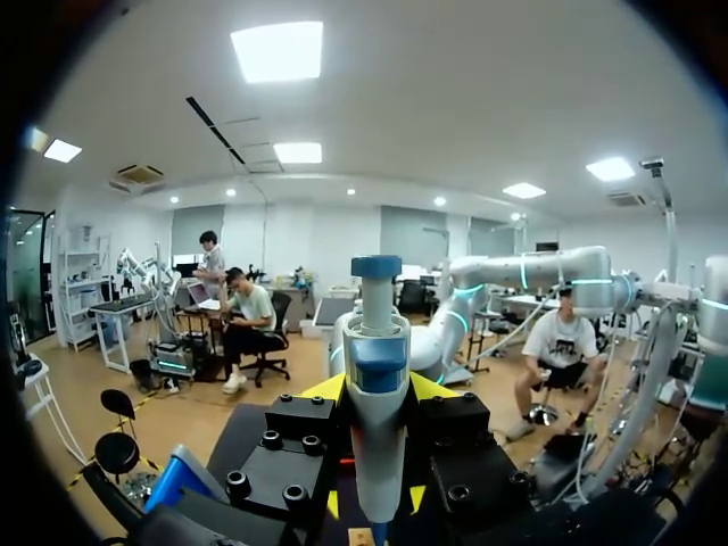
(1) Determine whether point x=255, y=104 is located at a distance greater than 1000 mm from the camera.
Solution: Yes.
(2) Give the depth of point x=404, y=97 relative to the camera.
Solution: It's roughly 157.4 cm from the lens.
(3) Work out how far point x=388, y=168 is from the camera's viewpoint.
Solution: Estimated at 338.9 cm.
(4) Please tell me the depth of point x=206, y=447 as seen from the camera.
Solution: Depth: 106.4 cm.
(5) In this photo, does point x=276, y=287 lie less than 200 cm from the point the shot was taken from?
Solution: No.
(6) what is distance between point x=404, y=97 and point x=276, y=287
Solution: Approximately 330.2 cm.
